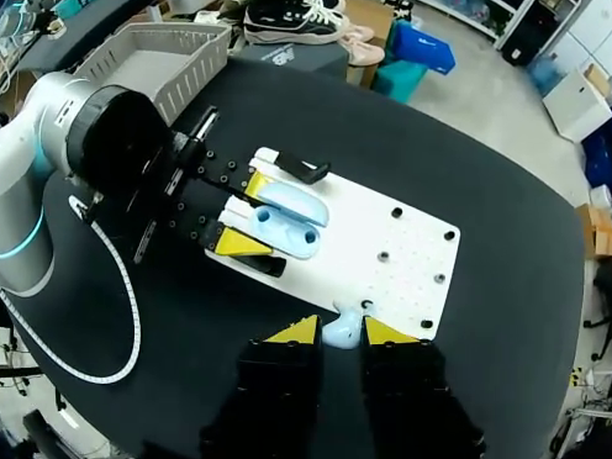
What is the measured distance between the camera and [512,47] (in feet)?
5.102

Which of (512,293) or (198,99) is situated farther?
(198,99)

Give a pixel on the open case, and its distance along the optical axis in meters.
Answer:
(290, 220), 0.170 meters

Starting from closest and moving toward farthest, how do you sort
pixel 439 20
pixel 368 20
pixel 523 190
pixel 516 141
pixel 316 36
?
pixel 523 190
pixel 316 36
pixel 368 20
pixel 516 141
pixel 439 20

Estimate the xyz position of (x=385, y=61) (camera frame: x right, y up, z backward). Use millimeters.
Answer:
(371, 845, -1058)

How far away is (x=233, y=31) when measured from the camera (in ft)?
2.084

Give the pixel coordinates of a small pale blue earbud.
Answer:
(339, 342)

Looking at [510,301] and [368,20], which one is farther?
[368,20]

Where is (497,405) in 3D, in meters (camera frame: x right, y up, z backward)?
(0.277, -0.278, -0.246)

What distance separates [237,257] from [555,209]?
583mm

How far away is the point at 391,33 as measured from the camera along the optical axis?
3.289 ft

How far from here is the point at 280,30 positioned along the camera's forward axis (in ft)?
1.759

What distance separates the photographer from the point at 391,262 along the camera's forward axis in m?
0.300

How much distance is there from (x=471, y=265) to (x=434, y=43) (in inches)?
50.47

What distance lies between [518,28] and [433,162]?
291.0cm

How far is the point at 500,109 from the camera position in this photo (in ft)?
4.694

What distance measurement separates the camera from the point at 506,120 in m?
1.400

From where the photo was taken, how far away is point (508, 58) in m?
1.661

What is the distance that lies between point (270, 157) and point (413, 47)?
1.133m
